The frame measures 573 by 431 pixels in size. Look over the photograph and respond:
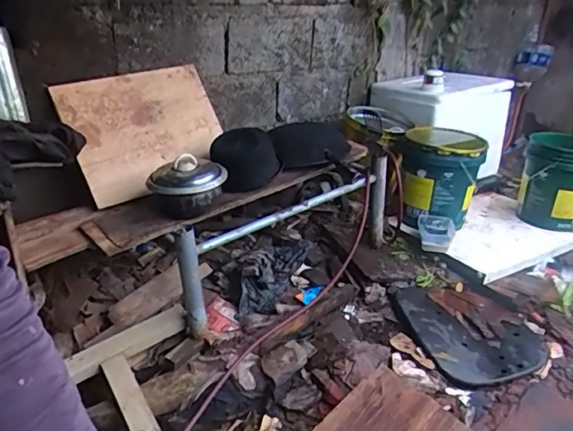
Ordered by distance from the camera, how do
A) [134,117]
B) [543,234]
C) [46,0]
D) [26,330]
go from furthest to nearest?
[543,234] > [134,117] > [46,0] > [26,330]

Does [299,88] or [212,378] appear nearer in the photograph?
[212,378]

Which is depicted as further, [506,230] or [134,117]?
[506,230]

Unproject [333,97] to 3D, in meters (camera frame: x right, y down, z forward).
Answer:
(0.210, -0.527, 2.244)

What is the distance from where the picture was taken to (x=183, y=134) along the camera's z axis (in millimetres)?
1693

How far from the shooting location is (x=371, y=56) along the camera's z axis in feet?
7.25

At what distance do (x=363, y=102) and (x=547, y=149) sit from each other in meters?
0.82

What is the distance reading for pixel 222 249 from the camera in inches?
67.30

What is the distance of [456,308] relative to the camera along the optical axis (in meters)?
1.59

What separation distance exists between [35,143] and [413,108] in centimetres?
147.2

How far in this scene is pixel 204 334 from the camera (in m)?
1.43

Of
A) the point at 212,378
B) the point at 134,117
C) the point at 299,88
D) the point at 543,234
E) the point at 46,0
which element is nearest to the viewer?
the point at 212,378

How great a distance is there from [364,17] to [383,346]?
1.51 m

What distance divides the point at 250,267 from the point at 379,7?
1.39 metres

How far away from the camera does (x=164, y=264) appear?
162.7 centimetres

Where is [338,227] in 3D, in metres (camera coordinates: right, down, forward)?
(0.201, 0.045, 1.920)

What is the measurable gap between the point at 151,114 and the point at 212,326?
2.371 feet

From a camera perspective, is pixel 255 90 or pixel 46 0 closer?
pixel 46 0

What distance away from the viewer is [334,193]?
1.62 metres

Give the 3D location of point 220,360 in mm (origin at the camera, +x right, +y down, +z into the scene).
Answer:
(-182, 398, 1356)

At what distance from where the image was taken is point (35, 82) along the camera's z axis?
1467 mm

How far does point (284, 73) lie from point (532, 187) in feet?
3.57

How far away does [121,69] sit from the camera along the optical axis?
5.371ft
